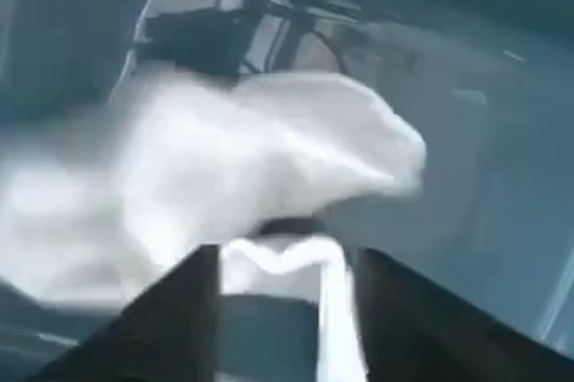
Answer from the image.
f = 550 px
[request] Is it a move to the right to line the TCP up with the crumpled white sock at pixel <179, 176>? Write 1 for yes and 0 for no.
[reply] 0
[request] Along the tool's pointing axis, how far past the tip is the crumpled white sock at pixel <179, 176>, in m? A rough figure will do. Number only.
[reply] 0.07
